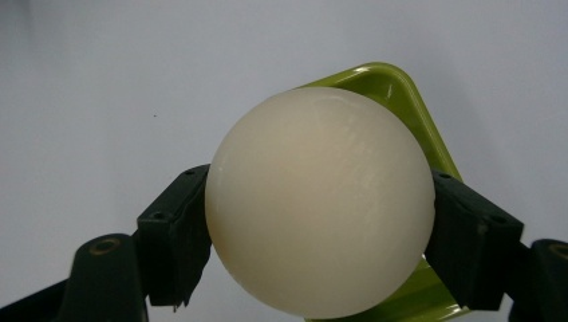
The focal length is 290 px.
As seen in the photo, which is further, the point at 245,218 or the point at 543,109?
the point at 543,109

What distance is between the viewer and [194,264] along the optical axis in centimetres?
7.7

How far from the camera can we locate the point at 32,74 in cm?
22.6

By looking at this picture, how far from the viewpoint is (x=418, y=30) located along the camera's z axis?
199 mm

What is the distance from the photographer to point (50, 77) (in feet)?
0.73

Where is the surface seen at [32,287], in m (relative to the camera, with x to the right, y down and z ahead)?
(-0.159, 0.081, 0.184)

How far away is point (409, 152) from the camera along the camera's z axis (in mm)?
77

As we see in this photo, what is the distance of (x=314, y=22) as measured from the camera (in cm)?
21.0

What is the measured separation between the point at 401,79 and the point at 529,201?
0.10 meters

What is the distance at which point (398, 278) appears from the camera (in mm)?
77

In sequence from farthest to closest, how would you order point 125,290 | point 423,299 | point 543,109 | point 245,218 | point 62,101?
point 62,101, point 543,109, point 423,299, point 245,218, point 125,290

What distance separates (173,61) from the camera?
21.5 cm

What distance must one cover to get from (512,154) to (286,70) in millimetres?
151

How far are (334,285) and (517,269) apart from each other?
4.1 centimetres

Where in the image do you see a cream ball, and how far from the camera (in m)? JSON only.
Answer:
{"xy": [319, 201], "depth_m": 0.074}

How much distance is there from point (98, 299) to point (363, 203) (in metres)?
0.06

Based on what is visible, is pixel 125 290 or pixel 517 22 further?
pixel 517 22

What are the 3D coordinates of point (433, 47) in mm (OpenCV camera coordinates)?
(101, -76, 195)
